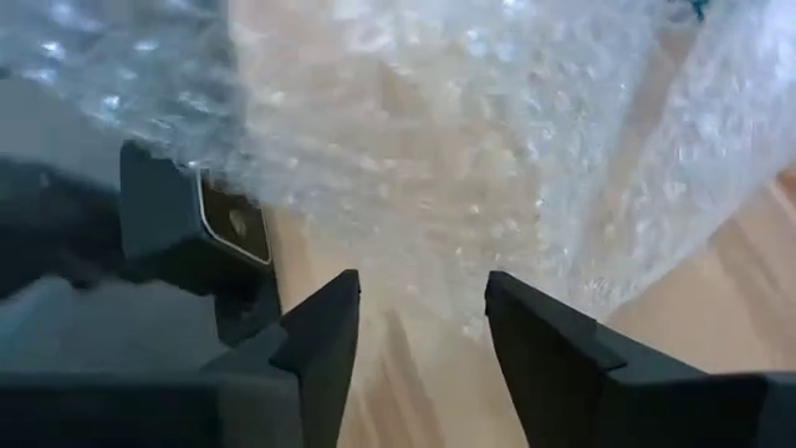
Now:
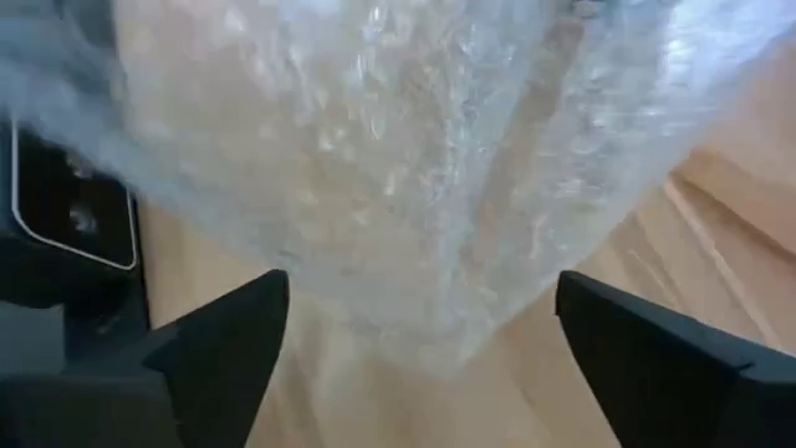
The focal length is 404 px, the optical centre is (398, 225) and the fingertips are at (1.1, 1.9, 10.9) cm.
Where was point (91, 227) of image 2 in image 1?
[242, 230]
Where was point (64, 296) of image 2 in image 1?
[221, 285]
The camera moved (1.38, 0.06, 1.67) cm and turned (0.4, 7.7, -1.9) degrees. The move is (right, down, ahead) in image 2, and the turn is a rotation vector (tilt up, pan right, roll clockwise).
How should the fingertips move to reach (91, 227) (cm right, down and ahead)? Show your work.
In image 1: (242, 230)
Lens distortion: small
Without the rotation = (242, 230) rotated by (-0.4, -7.7, 1.9) degrees = (176, 227)
Parallax in x = 176 - 91 = 85 px
Pixels from centre = 176 - 398 = -222 px
Depth = (focal length * move right - pixels from centre * move ahead) / parallax = (404 * 1.38 - (-222) * 1.67) / 85 = (557.52 - (-370.74)) / 85 = 928.26 / 85 = 10.9 cm
Right of the camera = (x - centre x) * depth / focal length = (91 - 398) * 10.9 / 404 = -8.3 cm
Down from the camera = (y - centre y) * depth / focal length = (227 - 225) * 10.9 / 404 = 0.1 cm
Offset = (right, down, depth) - fingertips = (-8.3, 0.1, 10.9) - (1.1, 1.9, 10.9) = (-9.4, -1.8, 0.0) cm
Between the fingers? no
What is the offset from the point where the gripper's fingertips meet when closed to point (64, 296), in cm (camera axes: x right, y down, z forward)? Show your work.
In image 1: (221, 285)
Lens distortion: small
Without the rotation = (221, 285) rotated by (-0.4, -7.7, 1.9) degrees = (149, 285)
Parallax in x = 149 - 64 = 85 px
Pixels from centre = 149 - 398 = -249 px
Depth = (focal length * move right - pixels from centre * move ahead) / parallax = (404 * 1.38 - (-249) * 1.67) / 85 = (557.52 - (-415.83)) / 85 = 973.35 / 85 = 11.5 cm
Right of the camera = (x - centre x) * depth / focal length = (64 - 398) * 11.5 / 404 = -9.5 cm
Down from the camera = (y - centre y) * depth / focal length = (296 - 225) * 11.5 / 404 = 2.0 cm
Offset = (right, down, depth) - fingertips = (-9.5, 2.0, 11.5) - (1.1, 1.9, 10.9) = (-10.6, 0.1, 0.6) cm
Between the fingers? no
